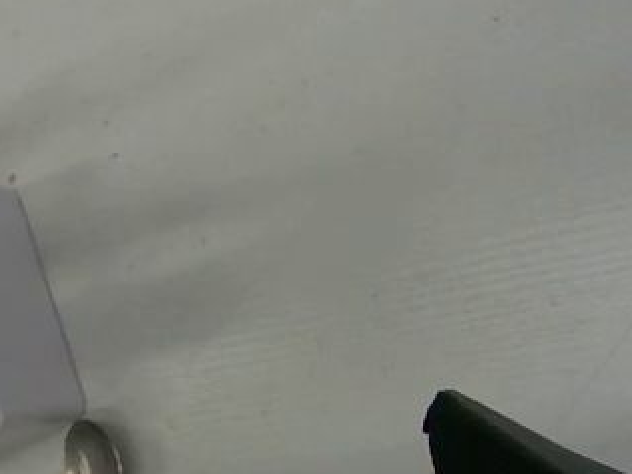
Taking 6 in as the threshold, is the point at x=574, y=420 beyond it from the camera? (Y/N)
Y
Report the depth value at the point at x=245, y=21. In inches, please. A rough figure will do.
16 in
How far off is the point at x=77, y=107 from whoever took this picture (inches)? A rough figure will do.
17 in
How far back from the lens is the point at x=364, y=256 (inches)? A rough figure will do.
15 in
